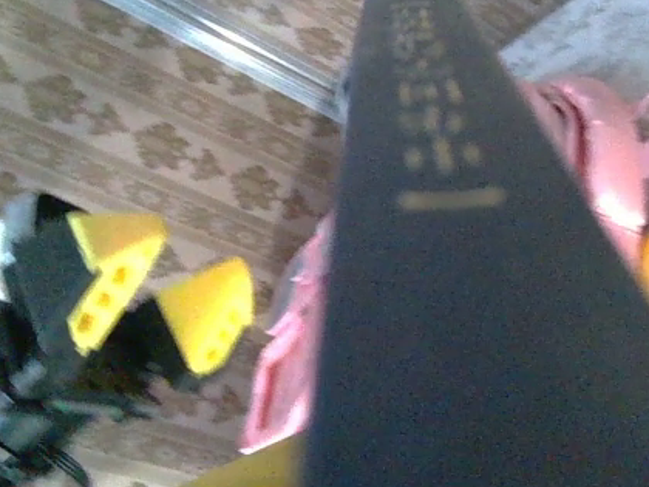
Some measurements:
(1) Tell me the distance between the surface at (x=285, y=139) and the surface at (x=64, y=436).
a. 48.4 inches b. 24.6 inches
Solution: b
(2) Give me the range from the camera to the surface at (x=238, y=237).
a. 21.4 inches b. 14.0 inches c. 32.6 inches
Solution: c
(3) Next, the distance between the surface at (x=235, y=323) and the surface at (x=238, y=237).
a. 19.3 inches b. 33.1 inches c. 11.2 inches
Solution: a
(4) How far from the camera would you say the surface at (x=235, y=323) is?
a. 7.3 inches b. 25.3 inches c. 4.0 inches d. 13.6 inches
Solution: d
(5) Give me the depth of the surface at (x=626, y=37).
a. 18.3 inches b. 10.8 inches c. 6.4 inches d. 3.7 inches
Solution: a
